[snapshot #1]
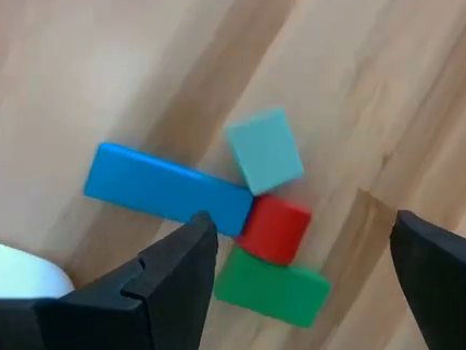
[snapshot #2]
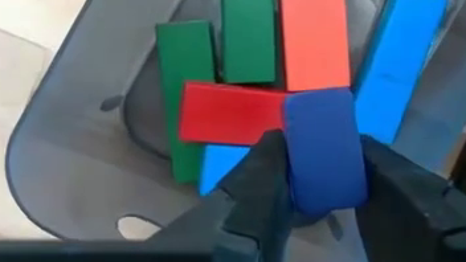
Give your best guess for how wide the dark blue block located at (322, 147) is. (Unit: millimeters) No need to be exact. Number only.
15
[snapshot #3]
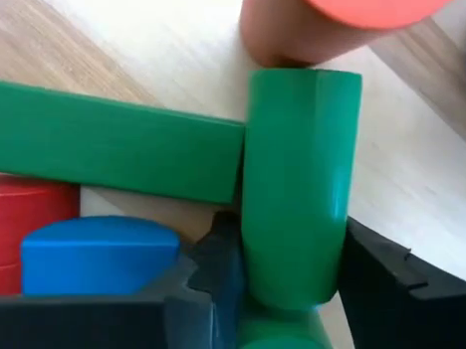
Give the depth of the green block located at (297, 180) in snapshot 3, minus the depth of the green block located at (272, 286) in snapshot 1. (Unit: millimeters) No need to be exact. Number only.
-110
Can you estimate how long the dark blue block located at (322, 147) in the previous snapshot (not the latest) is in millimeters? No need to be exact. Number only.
25
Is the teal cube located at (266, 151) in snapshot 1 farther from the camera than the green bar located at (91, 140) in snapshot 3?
yep
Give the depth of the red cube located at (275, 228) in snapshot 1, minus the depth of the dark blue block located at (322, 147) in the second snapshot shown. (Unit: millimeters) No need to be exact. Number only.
92
